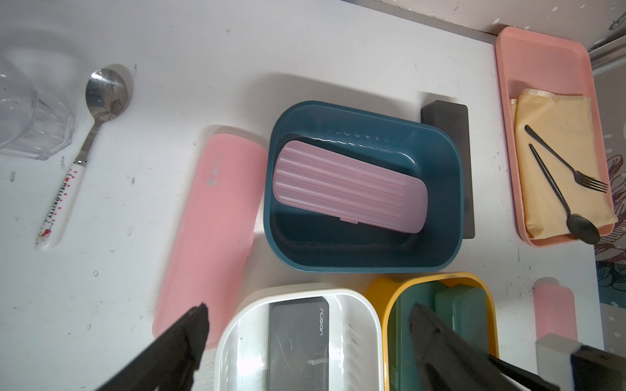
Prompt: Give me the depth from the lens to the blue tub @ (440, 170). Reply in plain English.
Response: Somewhere near 29.7 centimeters.

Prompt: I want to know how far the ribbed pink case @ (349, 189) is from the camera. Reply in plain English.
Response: The ribbed pink case @ (349, 189) sits about 27.0 centimeters away.

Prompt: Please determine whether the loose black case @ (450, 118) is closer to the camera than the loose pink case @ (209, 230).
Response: no

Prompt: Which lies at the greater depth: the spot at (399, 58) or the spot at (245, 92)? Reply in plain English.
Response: The spot at (399, 58) is the farther one.

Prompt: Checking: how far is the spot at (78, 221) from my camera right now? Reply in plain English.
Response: Roughly 22.3 centimeters from the viewpoint.

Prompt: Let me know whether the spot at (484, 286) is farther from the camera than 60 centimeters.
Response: no

